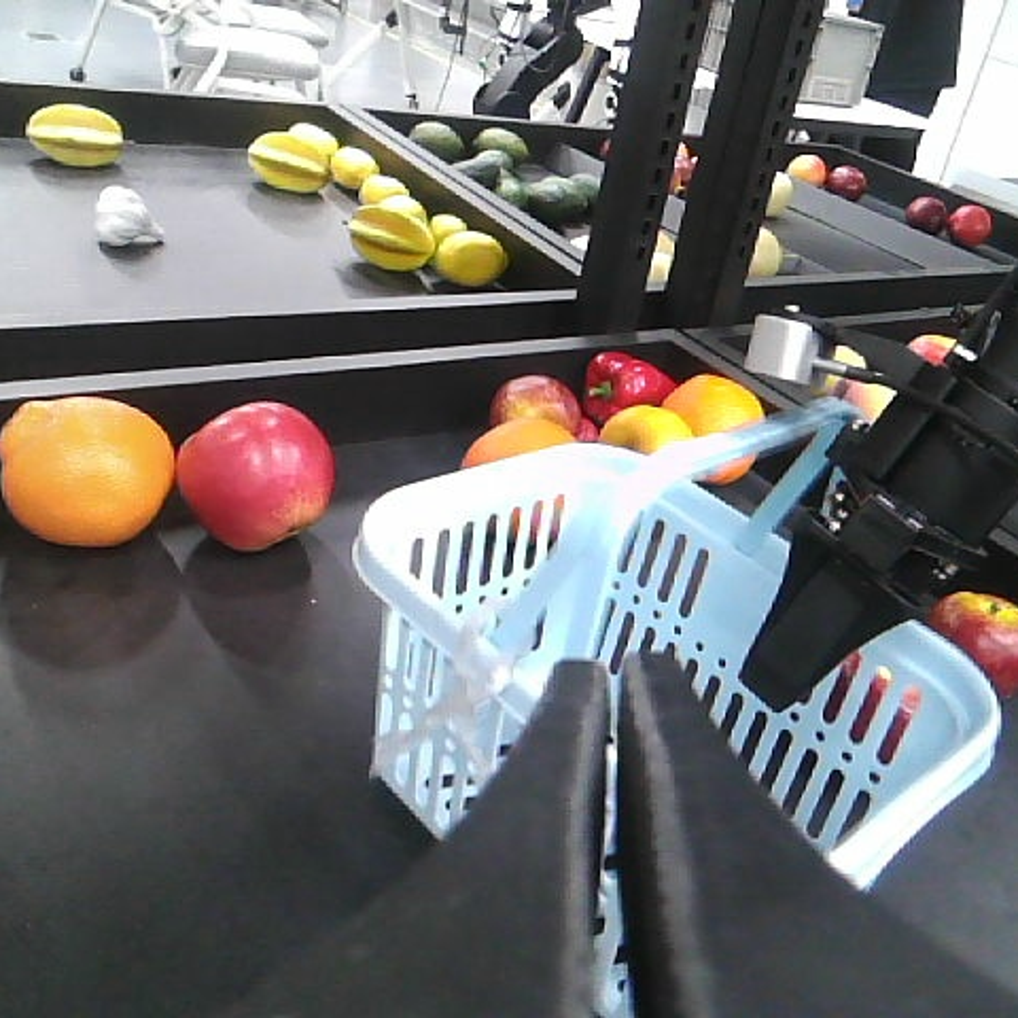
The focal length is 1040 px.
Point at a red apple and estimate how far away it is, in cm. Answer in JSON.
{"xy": [255, 467], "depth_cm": 65.3}
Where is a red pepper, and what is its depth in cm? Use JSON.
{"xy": [620, 382], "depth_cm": 94.1}
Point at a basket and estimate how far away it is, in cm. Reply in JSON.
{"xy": [586, 550], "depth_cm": 39.2}
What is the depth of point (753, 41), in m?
0.990
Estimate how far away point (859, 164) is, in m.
2.201
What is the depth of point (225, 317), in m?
0.846
